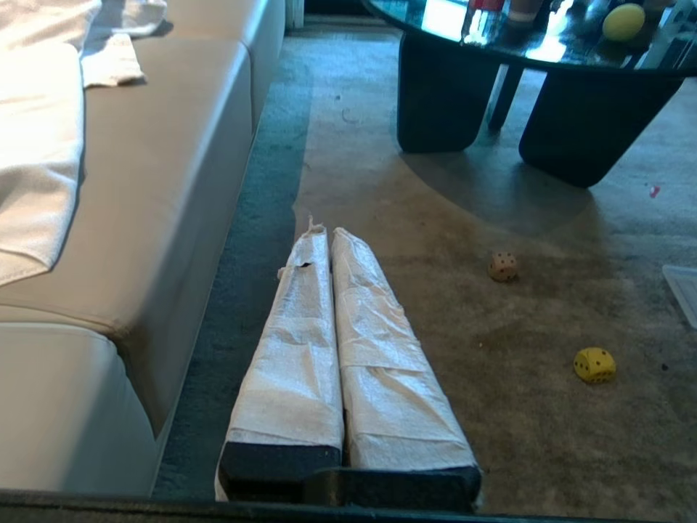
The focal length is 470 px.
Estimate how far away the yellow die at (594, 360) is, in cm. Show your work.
Real span ~ 6.5 cm
Endpoints: (594, 347), (594, 383)
Span in the image = 383 - 347 = 36 px
Depth = focal length * real span / span in the image = 470 * 6.5 / 36 = 84.9 cm
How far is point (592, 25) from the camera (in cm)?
100.0
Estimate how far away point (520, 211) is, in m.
1.237
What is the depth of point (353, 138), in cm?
148.4
